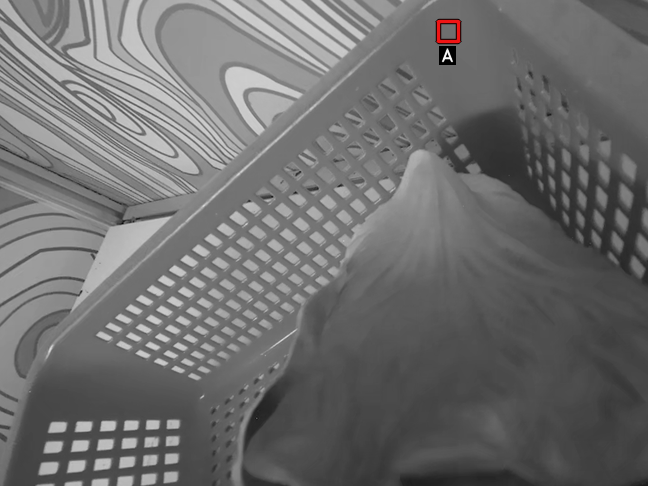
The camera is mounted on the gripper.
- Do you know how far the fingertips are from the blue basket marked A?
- About 14.7 centimeters.
